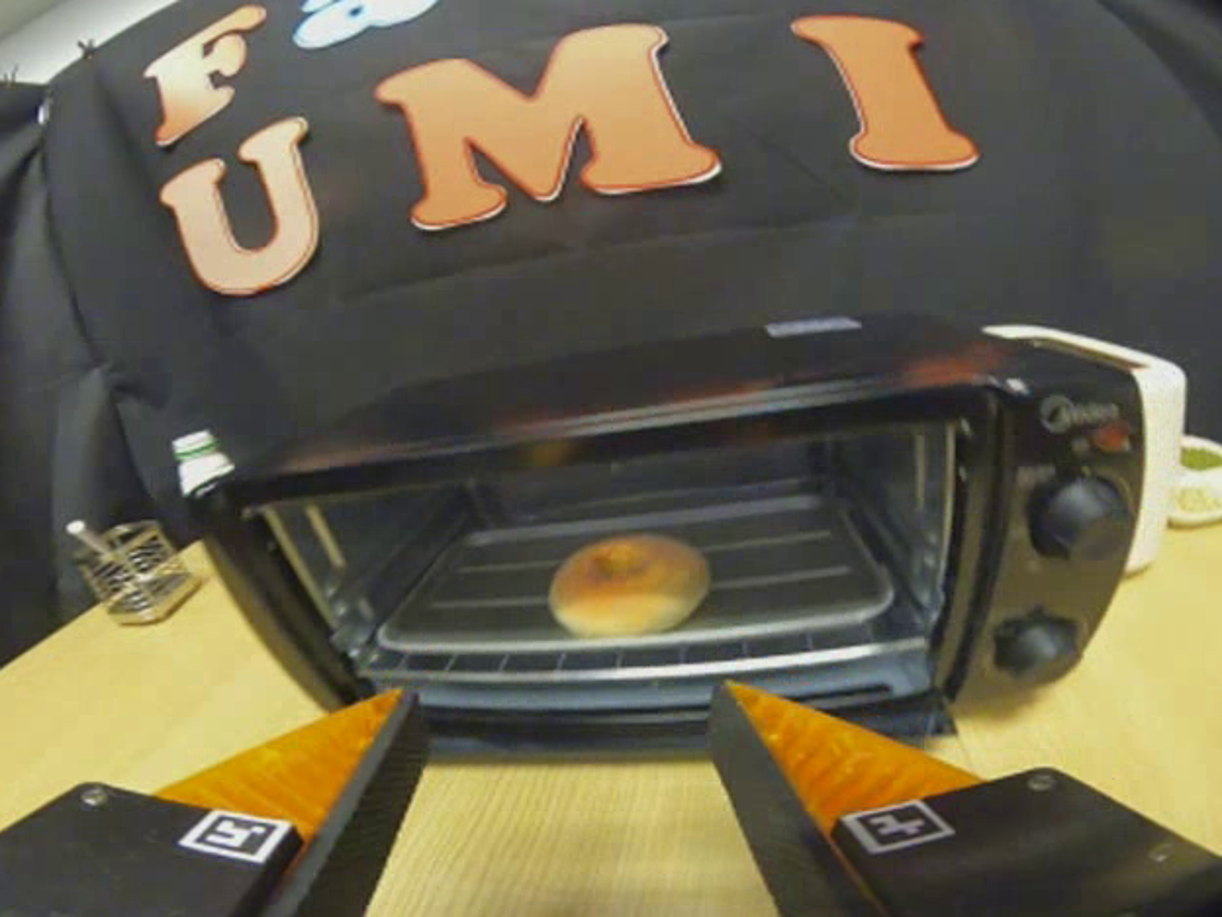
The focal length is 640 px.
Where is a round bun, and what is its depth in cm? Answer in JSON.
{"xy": [631, 580], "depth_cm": 27.0}
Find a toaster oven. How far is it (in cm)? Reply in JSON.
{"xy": [404, 522], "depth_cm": 34.3}
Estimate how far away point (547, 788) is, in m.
0.261
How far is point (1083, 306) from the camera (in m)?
0.642
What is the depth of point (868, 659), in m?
0.224
